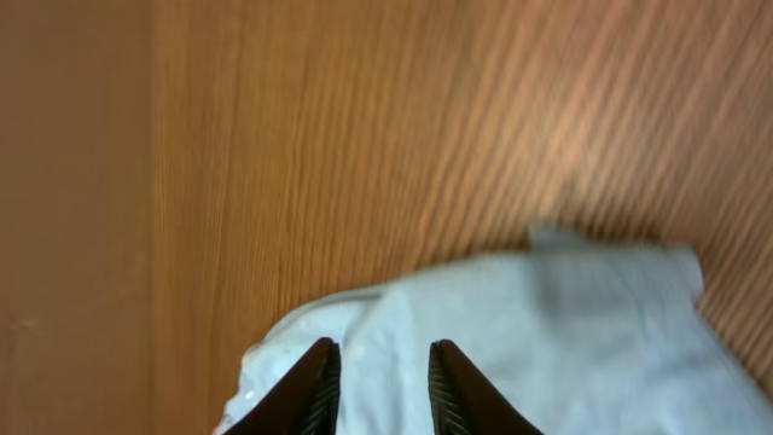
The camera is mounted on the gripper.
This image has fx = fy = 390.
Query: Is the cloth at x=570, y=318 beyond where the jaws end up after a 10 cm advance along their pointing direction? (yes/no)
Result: no
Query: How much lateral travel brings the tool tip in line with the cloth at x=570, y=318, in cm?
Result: right: 8.9 cm
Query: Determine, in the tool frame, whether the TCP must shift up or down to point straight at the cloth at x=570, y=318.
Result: down
